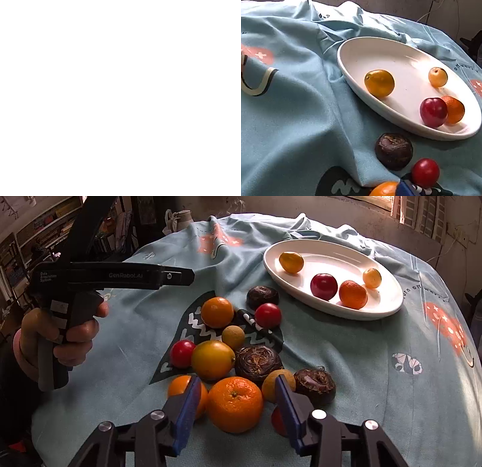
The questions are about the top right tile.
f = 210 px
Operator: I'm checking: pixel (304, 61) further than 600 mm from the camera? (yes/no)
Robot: No
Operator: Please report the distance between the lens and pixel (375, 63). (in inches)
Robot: It's roughly 14 in from the lens.
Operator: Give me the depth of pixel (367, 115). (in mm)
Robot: I'd say 251 mm.
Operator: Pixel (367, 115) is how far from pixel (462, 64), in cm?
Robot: Roughly 39 cm in a straight line.
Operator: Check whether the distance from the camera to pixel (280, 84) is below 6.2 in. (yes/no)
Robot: No
